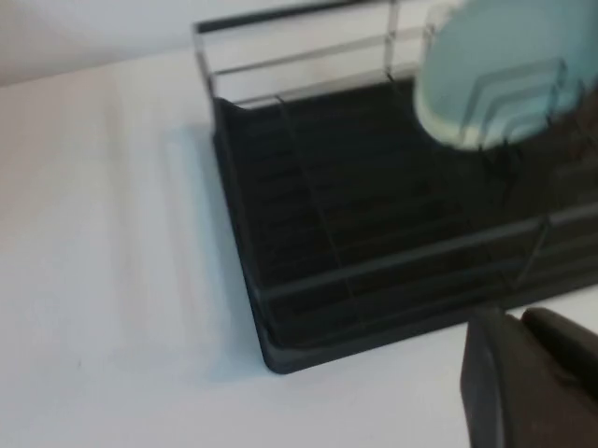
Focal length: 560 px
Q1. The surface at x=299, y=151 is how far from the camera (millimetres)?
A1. 565 millimetres

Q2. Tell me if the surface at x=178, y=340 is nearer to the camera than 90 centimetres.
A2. Yes

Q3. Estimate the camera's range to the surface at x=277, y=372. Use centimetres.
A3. 45.6 centimetres

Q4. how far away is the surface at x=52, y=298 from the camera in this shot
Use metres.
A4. 0.516 metres

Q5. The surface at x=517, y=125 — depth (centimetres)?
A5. 54.3 centimetres

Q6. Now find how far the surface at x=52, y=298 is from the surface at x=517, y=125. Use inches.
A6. 18.1 inches

